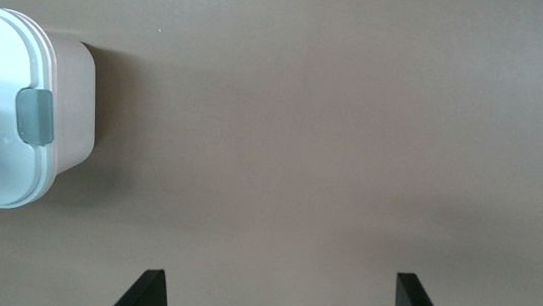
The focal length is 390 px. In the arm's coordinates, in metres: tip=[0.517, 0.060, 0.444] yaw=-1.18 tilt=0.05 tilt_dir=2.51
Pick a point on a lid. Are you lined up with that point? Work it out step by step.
Lid: pixel (19, 171)
Going straight down, the gripper lands at: (313, 138)
Error right in the image ~ -0.344 m
Error up in the image ~ -0.014 m
Image right, in the arm's axes = (cos(yaw), sin(yaw)) = (cos(-1.18), sin(-1.18)) = (0.381, -0.925)
Image up, in the arm's axes = (-sin(yaw), cos(yaw)) = (0.925, 0.381)
Move = error right * image right + error up * image up = -0.344 * (0.381, -0.925) + (-0.014) * (0.925, 0.381) = (-0.144, 0.313) m
Target = tip + move = (0.517, 0.060) + (-0.144, 0.313) = (0.373, 0.373) m
Length of the move = sqrt((-0.144)**2 + 0.313**2) = 0.345 m
Lined up (within 0.02 m)? 0.345 >= 0.02, so no
